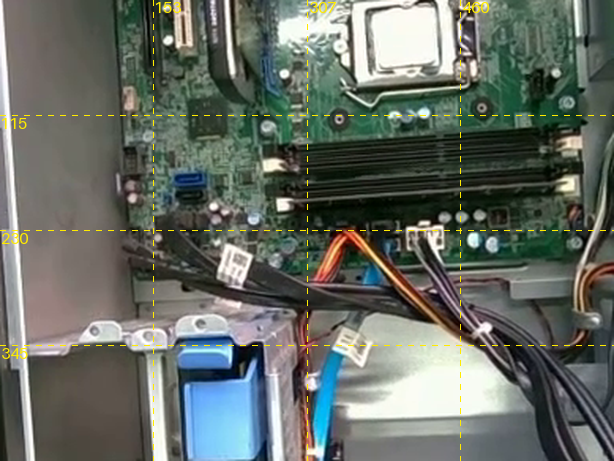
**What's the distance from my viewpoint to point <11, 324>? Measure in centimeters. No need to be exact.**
The distance from the camera to point <11, 324> is 19 cm.

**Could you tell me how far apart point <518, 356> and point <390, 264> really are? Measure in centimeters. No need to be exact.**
Point <518, 356> and point <390, 264> sit about 7 cm from each other.

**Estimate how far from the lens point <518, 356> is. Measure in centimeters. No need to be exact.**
The depth at point <518, 356> is 27 cm.

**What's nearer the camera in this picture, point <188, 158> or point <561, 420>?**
Weighing point <188, 158> against point <561, 420> for camera distance, the nearer is point <561, 420>.

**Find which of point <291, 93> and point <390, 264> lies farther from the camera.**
Checking point <291, 93> against point <390, 264>, the farther from the camera turns out to be point <291, 93>.

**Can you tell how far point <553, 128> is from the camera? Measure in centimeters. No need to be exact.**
From the viewpoint of this photo, point <553, 128> is 32 cm away.

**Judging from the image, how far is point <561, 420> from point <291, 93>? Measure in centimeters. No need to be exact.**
Straight-line distance, point <561, 420> to point <291, 93>: 21 cm.

